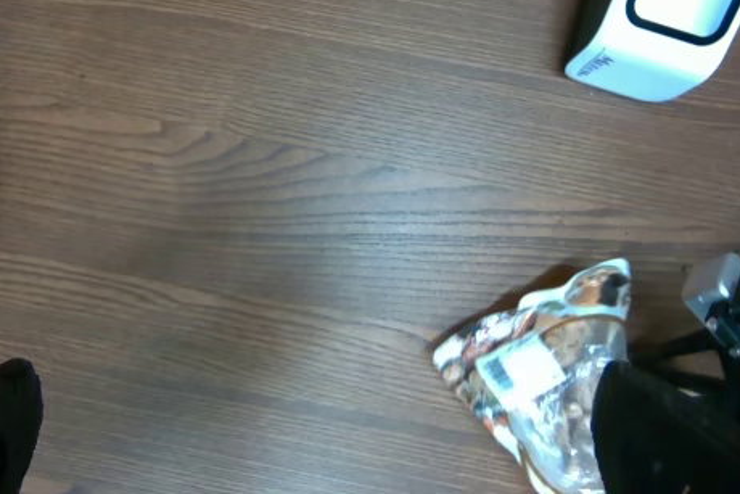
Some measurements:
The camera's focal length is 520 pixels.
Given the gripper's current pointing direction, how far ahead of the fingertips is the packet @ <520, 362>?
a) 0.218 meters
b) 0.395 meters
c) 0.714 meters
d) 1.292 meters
a
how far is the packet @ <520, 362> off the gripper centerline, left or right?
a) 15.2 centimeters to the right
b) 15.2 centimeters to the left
a
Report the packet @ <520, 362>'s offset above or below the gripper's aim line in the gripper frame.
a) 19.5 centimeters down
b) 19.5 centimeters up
a
